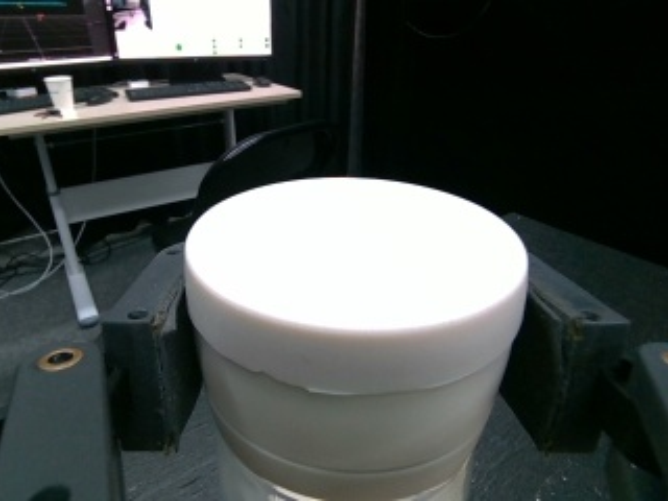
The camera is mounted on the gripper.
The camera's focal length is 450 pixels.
the lid at <355, 274> camera range: 5.9 centimeters
pixel <328, 424> depth from viewpoint: 5.6 centimeters
pixel <69, 182> range from camera: 177.1 centimeters
shallower of pixel <364, 451> and pixel <299, 84>: Pixel <364, 451>
camera distance pixel <170, 209> minus pixel <259, 445>: 208.2 centimeters
